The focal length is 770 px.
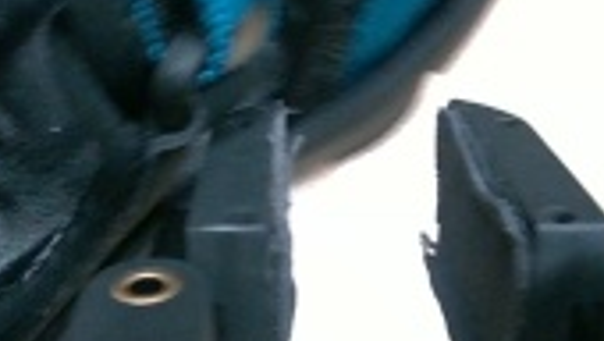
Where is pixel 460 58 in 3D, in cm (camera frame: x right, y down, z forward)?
(3.6, -2.6, 17.6)

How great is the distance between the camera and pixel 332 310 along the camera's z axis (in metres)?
0.153

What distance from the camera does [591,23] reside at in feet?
0.620

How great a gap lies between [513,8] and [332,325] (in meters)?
0.088

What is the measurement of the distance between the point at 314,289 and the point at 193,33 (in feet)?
0.197

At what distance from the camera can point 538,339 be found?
8.1cm

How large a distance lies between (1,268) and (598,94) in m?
0.138

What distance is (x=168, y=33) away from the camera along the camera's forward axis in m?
0.116

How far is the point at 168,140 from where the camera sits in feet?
0.355

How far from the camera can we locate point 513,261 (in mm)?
80

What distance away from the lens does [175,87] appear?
0.369 ft

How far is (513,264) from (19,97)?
0.095 meters

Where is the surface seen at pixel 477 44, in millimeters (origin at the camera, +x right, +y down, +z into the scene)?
(41, -29, 179)

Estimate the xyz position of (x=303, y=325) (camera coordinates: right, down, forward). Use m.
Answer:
(0.000, 0.030, 0.150)

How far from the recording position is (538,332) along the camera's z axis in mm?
80

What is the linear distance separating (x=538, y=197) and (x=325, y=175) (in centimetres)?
8.0

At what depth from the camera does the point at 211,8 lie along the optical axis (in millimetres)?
115
